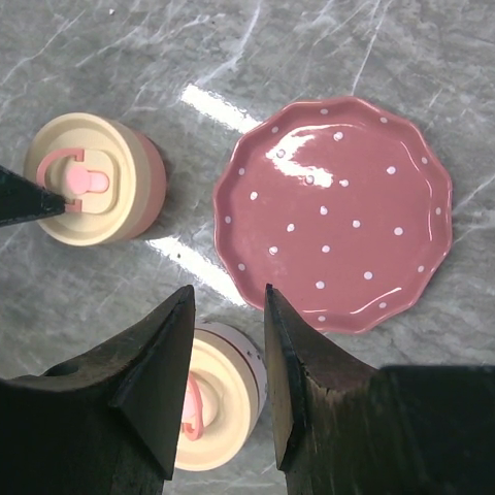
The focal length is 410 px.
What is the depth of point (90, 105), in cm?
42.4
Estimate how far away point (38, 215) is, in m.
0.337
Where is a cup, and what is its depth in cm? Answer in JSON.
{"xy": [218, 402], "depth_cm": 33.1}
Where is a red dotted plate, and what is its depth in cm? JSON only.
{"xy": [336, 211], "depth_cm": 34.6}
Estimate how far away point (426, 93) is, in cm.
32.8
